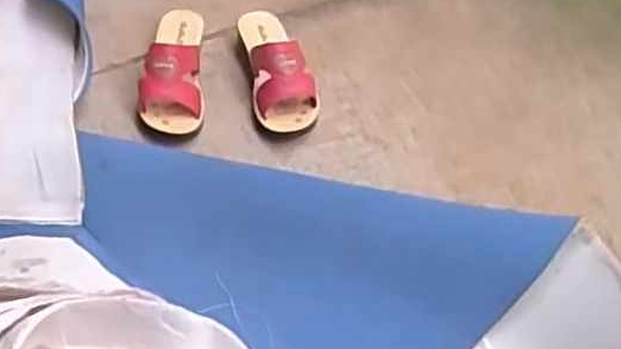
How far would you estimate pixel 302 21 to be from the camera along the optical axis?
119.7 cm

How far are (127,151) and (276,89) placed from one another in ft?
0.69

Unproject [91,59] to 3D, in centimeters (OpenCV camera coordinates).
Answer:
(-30.0, -15.8, 104.8)

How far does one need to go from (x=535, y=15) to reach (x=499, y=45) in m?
0.10

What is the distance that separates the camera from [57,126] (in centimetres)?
93.7

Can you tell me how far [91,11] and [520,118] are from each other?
64.0 cm

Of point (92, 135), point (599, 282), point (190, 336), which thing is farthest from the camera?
point (92, 135)

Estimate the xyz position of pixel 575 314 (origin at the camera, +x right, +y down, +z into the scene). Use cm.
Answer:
(27.8, 14.9, 86.4)

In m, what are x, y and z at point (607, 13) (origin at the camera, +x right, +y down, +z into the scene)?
(0.459, -0.250, 1.300)

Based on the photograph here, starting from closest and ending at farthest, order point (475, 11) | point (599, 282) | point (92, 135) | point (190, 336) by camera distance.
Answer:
point (190, 336) → point (599, 282) → point (92, 135) → point (475, 11)

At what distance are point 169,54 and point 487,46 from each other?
1.616 ft

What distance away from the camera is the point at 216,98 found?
105.4cm

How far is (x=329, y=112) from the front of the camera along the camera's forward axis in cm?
107.4

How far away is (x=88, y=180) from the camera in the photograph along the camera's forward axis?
3.060 feet

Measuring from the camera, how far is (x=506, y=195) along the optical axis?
1032mm

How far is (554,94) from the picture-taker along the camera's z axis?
3.796ft

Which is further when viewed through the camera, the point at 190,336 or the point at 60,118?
the point at 60,118

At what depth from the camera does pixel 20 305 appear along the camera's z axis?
0.55m

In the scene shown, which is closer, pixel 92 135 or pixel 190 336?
pixel 190 336

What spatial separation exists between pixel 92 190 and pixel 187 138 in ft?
0.47

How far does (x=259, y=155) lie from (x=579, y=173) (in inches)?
16.55

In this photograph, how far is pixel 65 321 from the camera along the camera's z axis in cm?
56.8

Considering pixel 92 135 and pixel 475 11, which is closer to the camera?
pixel 92 135
